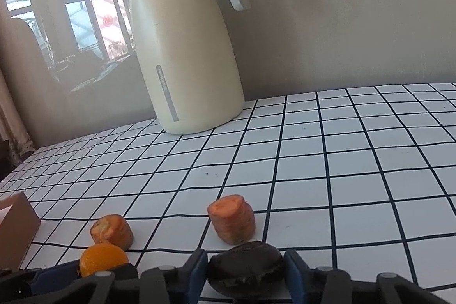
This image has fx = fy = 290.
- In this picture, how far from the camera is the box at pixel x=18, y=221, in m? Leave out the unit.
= 0.241
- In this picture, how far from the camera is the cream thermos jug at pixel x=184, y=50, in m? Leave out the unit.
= 0.326
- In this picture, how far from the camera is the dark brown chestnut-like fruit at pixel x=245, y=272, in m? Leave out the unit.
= 0.125
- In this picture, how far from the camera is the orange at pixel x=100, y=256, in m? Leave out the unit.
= 0.172
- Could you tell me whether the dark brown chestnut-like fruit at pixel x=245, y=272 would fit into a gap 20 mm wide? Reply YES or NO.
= NO
